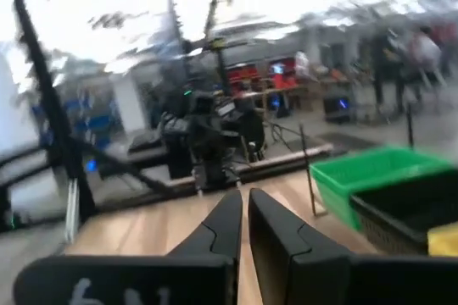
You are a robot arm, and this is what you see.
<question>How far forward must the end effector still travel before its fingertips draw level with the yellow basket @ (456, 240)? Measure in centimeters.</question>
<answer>Roughly 8.5 centimeters.</answer>
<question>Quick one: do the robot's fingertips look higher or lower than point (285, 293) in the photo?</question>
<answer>Higher.</answer>
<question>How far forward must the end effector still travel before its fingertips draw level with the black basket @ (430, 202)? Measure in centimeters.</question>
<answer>Roughly 20.4 centimeters.</answer>
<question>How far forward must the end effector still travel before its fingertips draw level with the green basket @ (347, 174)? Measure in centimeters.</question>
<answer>Roughly 31.5 centimeters.</answer>
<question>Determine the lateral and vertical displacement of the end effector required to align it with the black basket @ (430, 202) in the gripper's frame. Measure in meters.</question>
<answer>Right 0.256 meters, then down 0.123 meters.</answer>
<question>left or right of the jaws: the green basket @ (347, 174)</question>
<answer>Right.</answer>
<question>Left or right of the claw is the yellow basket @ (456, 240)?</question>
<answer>Right.</answer>
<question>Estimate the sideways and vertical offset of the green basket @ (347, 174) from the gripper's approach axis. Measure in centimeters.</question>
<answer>Right 20.1 centimeters, then down 13.7 centimeters.</answer>
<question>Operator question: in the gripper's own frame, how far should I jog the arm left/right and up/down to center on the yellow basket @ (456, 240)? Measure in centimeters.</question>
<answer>Right 18.0 centimeters, then down 8.7 centimeters.</answer>
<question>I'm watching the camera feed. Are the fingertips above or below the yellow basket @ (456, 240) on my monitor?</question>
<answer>Above.</answer>
